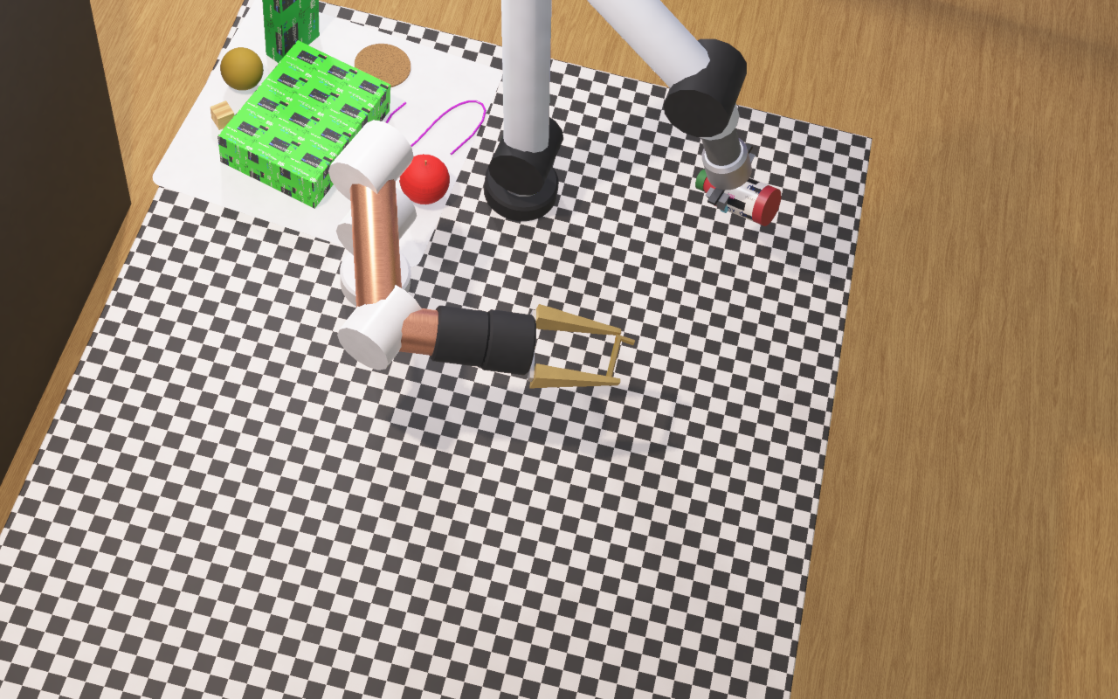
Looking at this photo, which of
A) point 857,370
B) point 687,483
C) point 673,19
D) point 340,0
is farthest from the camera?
point 340,0

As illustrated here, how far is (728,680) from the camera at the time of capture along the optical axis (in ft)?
6.670

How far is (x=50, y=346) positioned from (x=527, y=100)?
4.085 feet

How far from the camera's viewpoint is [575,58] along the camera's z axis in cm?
355.1

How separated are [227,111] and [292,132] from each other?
0.127m

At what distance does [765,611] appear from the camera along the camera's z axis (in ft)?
6.854

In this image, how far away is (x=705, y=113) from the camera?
6.508ft

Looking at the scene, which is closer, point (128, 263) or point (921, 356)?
point (128, 263)

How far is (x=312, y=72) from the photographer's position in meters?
2.391

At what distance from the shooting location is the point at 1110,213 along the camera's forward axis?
11.471ft

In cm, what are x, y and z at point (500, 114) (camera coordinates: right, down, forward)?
(-9.3, -37.6, 247.5)

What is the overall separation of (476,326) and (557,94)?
0.637m

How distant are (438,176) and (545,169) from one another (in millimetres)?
165

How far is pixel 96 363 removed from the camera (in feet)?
7.103

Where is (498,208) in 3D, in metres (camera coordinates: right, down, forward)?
(-0.092, -0.214, 2.358)

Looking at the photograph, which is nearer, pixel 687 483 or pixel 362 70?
pixel 687 483

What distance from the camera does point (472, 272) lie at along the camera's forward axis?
7.593ft
